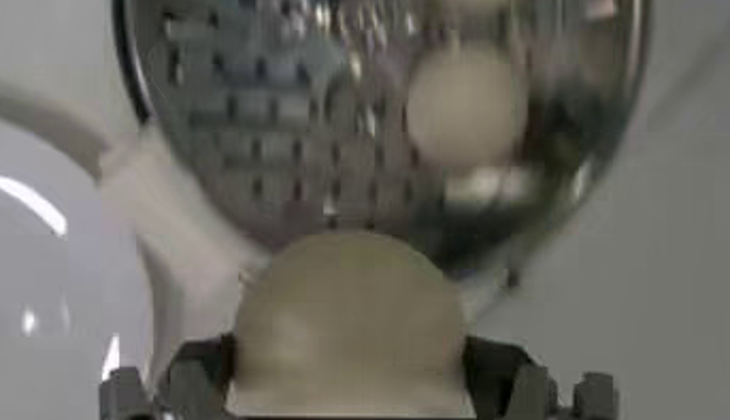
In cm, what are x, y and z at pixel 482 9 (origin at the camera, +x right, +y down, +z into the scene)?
(6.7, -11.7, 40.8)

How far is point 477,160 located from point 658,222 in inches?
12.69

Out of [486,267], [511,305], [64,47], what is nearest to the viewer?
[486,267]

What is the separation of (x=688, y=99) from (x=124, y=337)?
1.881 ft

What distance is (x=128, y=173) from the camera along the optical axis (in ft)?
1.63

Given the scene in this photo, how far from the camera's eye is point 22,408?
49.5 cm

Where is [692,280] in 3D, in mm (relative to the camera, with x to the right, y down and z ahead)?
(265, 57, 589)

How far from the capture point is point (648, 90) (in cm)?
68.6

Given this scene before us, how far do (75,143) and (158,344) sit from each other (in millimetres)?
164

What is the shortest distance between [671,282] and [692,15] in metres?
0.27

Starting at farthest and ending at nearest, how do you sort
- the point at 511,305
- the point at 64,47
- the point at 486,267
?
the point at 511,305, the point at 64,47, the point at 486,267

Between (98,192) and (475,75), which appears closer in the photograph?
(475,75)

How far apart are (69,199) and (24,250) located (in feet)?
0.16

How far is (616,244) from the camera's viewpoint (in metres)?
0.68

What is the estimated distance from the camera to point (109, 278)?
503 mm

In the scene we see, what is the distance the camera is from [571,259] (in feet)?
2.24

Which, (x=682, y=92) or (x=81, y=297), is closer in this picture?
(x=81, y=297)

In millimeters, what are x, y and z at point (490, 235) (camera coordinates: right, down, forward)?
(71, 14, 410)

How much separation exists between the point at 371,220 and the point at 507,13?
14.7 cm

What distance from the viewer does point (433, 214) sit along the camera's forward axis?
0.43 metres

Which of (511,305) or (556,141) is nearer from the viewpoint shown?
(556,141)

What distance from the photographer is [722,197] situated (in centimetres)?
64.1

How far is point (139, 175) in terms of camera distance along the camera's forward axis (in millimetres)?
499
